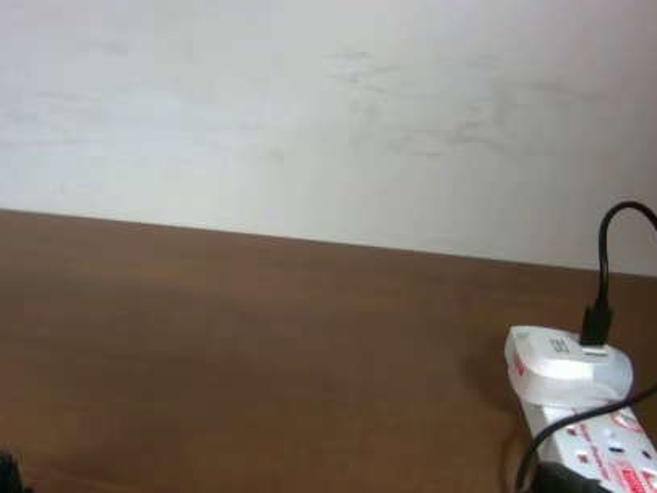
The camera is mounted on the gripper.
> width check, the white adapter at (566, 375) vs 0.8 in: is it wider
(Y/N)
Y
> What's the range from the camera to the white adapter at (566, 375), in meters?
0.331 m
